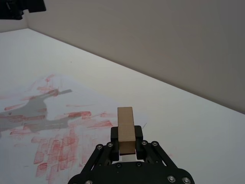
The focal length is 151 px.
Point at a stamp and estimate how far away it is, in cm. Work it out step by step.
Pixel: (126, 128)
Edges: (125, 107), (127, 154)
Size in the image = sqrt((127 - 125)**2 + (154 - 107)**2) = 47 px
Actual size ~ 5.0 cm
Distance from the camera = focal length * actual size / size in the image = 151 * 5.0 / 47 = 16.1 cm
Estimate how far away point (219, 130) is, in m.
0.27
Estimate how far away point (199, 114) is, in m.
0.30
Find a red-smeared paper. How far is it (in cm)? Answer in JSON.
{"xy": [46, 127], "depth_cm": 25.3}
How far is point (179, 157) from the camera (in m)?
0.22
